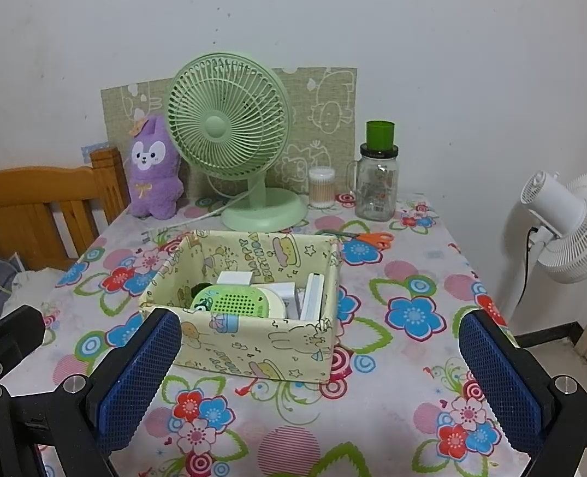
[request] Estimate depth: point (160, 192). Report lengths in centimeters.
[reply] 66.0cm
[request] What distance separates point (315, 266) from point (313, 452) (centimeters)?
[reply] 22.8cm
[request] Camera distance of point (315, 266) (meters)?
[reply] 0.426m
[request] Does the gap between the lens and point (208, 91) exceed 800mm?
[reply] no
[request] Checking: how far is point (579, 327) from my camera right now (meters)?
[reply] 1.025m
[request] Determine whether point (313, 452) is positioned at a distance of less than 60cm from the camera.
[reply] yes
